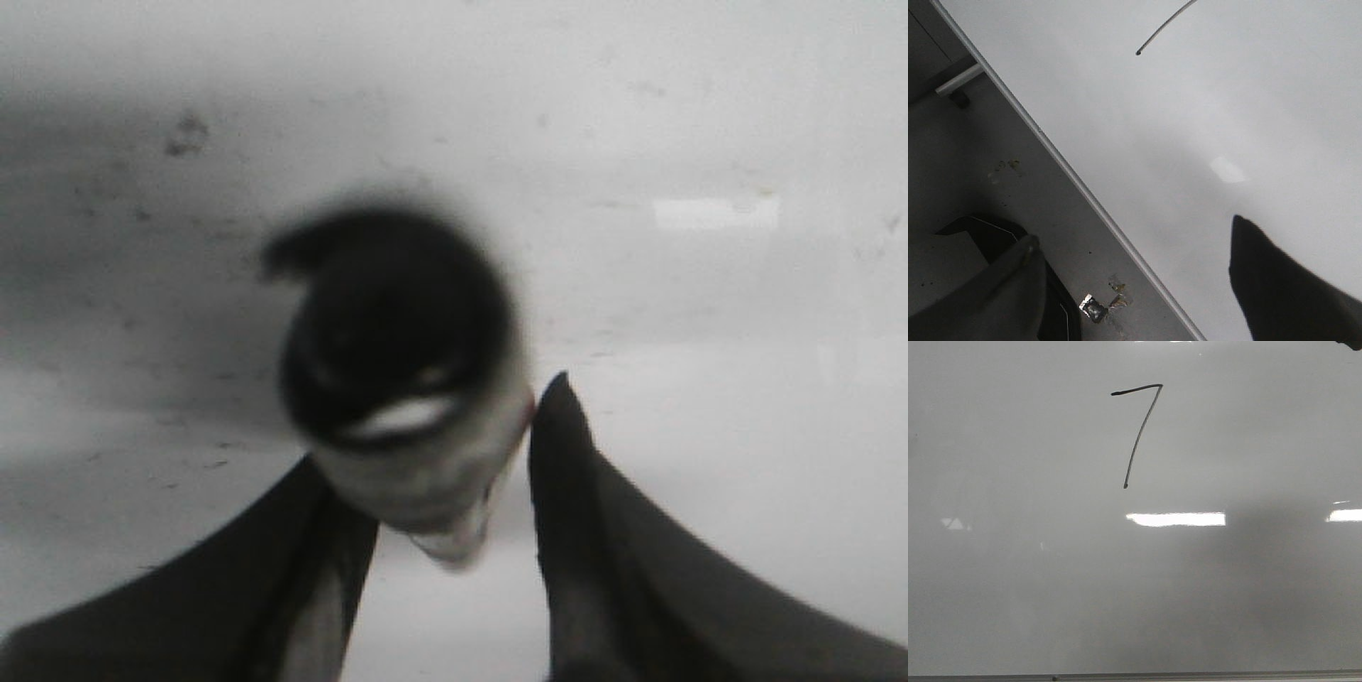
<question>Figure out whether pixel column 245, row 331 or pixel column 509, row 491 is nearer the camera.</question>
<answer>It's pixel column 245, row 331.</answer>
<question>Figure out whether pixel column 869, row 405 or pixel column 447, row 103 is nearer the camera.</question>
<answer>It's pixel column 447, row 103.</answer>
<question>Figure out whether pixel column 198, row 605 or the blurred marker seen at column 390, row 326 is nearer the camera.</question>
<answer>It's pixel column 198, row 605.</answer>
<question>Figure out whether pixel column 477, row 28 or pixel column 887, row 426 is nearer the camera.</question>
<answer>It's pixel column 477, row 28.</answer>
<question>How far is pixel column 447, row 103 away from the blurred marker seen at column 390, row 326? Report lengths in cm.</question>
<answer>About 3.2 centimeters.</answer>
